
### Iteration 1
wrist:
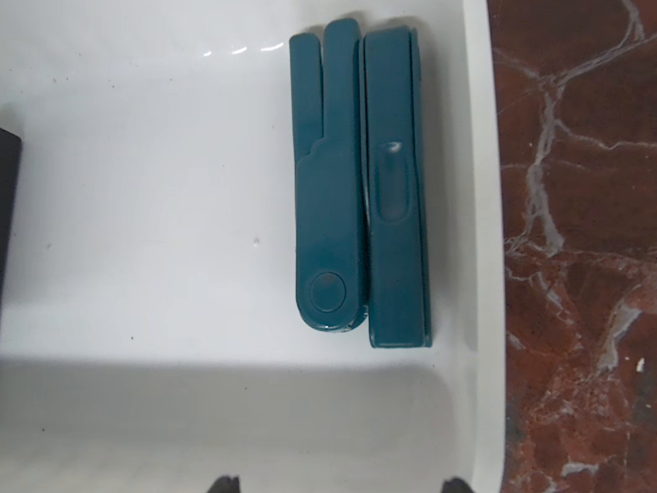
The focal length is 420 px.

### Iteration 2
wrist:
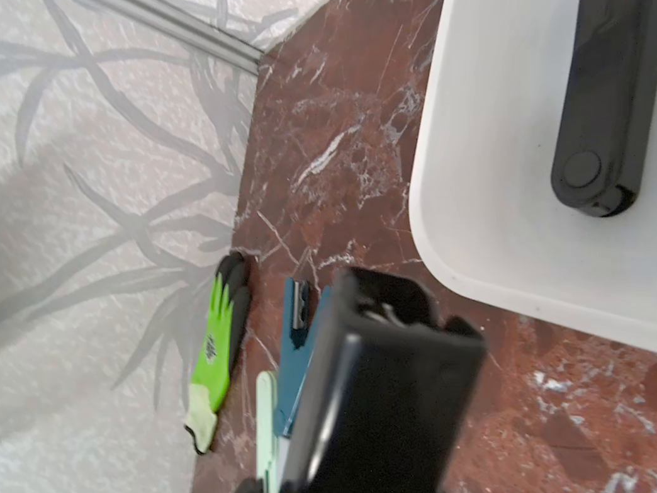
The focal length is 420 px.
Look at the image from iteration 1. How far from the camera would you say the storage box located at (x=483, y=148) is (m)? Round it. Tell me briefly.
The camera sees the storage box located at (x=483, y=148) at a depth of 0.14 meters.

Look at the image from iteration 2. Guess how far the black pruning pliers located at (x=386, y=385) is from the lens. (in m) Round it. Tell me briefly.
The range from the camera to the black pruning pliers located at (x=386, y=385) is 0.07 meters.

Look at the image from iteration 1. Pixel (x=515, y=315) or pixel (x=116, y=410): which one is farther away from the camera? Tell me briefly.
Comparing pixel (x=116, y=410) and pixel (x=515, y=315), the more distant object is pixel (x=116, y=410).

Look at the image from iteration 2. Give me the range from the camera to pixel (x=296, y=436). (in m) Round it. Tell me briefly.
The range from the camera to pixel (x=296, y=436) is 0.08 meters.

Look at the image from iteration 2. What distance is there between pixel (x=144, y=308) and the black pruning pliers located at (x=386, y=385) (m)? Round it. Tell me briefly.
The estimated distance from the black pruning pliers located at (x=386, y=385) to pixel (x=144, y=308) is 0.65 meters.

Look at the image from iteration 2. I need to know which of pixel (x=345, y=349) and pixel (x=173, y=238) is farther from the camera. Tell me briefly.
Of the pair pixel (x=345, y=349) and pixel (x=173, y=238), the one farther out is pixel (x=173, y=238).

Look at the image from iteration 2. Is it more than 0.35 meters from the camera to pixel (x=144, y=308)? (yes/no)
yes

